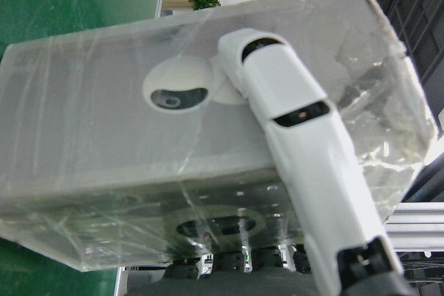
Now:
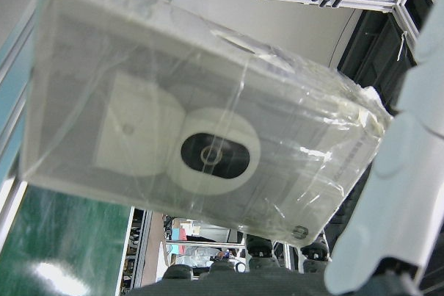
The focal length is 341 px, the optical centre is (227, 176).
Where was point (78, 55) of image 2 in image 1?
out of view
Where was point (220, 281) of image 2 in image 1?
on the gripper
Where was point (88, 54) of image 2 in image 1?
out of view
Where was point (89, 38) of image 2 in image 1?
out of view
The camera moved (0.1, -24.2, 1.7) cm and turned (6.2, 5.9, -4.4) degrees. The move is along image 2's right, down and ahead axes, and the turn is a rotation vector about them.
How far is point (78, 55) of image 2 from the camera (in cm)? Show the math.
Same point in image 1: out of view, so can't triangulate
Estimated depth ≈ 12.6 cm
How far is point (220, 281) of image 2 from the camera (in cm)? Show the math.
Same point in image 1: it moves with the camera, so can't triangulate
Estimated depth ≈ 11.0 cm
